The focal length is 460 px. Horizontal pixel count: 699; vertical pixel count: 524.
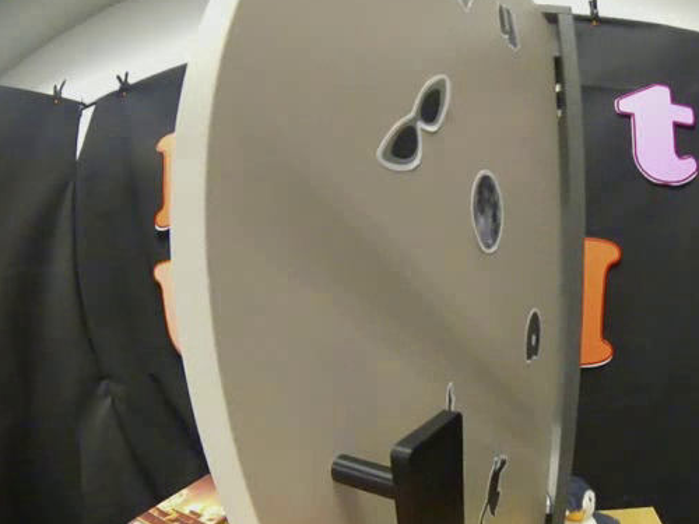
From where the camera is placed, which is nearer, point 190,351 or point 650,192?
point 190,351

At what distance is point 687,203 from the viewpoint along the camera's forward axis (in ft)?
2.313

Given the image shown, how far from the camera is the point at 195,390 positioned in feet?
0.342

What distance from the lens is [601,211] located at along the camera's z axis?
0.763 meters

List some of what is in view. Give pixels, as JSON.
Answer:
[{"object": "cabinet", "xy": [568, 266]}, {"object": "door", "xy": [355, 266]}]

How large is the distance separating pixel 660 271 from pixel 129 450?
51.81 inches

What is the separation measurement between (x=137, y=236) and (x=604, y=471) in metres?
1.253

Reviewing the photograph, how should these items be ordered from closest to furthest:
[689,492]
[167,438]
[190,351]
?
[190,351] < [689,492] < [167,438]

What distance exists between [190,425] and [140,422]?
0.502 ft

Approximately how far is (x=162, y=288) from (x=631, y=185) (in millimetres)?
1036

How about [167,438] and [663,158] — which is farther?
[167,438]

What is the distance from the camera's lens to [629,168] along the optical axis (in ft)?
2.446

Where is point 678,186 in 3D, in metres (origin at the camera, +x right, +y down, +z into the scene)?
(0.603, -0.209, 0.712)

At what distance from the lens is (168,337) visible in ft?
3.391

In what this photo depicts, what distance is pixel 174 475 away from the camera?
1.011 meters

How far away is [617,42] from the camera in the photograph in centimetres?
75.8

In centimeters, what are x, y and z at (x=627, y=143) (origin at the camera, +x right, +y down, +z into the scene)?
(50.1, -29.8, 74.8)

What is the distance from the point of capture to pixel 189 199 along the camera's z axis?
0.102m
